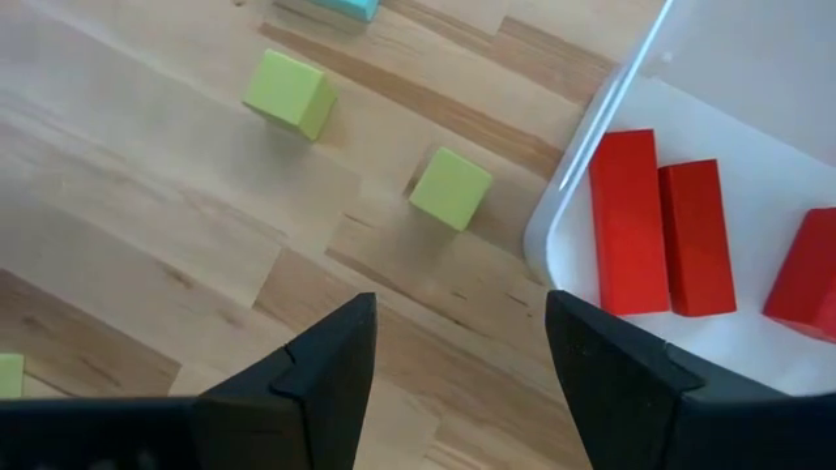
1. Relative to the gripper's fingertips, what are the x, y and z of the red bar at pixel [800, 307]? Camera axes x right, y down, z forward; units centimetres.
17.5, 1.7, 9.9
